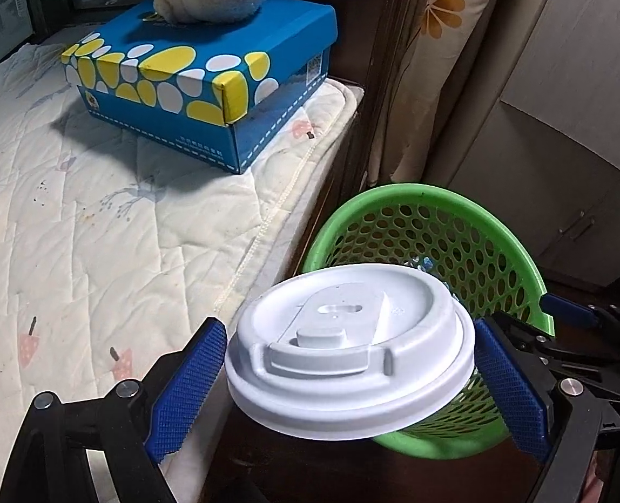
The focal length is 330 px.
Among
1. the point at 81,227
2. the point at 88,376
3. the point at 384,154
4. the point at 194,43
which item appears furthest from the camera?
the point at 384,154

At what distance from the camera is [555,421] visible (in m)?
0.057

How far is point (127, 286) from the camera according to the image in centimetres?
20.0

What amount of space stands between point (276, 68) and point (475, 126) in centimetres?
52.8

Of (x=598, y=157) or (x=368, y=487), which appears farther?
(x=368, y=487)

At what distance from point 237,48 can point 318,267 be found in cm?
18.0

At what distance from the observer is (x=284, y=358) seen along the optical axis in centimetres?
9.2

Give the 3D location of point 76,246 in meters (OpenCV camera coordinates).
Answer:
(-0.182, 0.000, 0.212)

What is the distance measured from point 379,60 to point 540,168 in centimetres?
46.7

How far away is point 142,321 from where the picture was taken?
0.620 feet

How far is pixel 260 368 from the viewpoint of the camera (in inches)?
3.77

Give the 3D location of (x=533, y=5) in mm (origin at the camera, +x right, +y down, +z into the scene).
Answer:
(340, -384, 321)

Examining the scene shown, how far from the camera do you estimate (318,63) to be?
273 mm

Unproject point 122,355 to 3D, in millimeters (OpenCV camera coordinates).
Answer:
(-119, 66, 178)

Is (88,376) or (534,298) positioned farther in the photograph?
(534,298)

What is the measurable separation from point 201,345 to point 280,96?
0.675 feet

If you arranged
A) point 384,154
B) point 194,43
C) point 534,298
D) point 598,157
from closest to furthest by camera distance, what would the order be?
point 194,43 < point 534,298 < point 598,157 < point 384,154

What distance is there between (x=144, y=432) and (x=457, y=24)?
66.0 centimetres

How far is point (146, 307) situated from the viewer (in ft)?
0.636

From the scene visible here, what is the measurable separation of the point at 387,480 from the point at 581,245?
76.9cm

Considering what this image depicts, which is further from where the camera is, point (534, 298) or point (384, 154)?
point (384, 154)

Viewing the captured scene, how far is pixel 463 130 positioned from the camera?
658 millimetres

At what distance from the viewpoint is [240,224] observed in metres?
0.226
